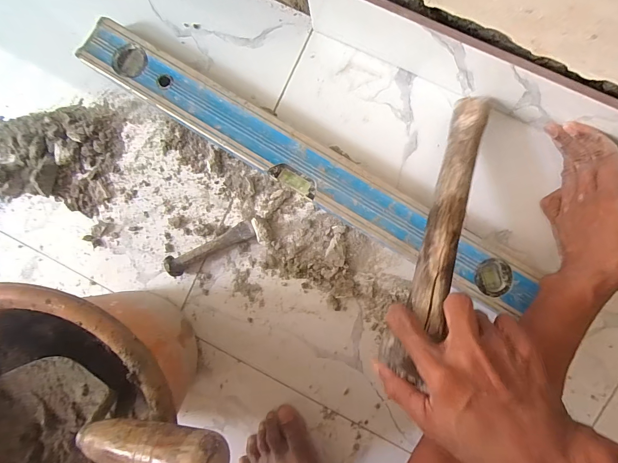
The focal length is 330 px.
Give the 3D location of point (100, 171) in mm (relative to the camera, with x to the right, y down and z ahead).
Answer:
(-265, -77, 418)

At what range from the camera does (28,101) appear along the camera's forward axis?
1.121 m

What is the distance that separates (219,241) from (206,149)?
0.117m

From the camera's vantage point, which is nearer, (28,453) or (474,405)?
(474,405)

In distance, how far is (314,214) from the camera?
39.8cm

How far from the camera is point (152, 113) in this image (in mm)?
406

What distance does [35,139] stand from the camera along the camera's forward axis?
1.350ft

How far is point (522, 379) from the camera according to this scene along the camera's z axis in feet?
0.700

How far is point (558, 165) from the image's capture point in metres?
0.361

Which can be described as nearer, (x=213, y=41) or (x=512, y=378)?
(x=512, y=378)

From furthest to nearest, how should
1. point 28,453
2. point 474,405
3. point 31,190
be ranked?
point 31,190 > point 28,453 > point 474,405

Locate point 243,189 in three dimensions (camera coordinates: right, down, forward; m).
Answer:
(-0.081, -0.051, 0.400)

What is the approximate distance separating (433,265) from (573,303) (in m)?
0.126

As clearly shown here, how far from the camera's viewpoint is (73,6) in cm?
131.5

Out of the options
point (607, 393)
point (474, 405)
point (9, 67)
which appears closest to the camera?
point (474, 405)

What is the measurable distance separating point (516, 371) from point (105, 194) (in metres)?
0.467

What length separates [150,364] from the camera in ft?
0.828

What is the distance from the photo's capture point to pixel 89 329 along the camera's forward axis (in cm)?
25.1

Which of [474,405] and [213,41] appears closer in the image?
[474,405]

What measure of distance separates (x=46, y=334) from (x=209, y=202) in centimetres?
22.1

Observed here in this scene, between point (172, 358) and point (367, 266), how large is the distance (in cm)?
23.5

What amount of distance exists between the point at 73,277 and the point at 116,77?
260 mm

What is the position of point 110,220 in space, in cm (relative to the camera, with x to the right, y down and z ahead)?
(-25.5, -1.4, 42.1)
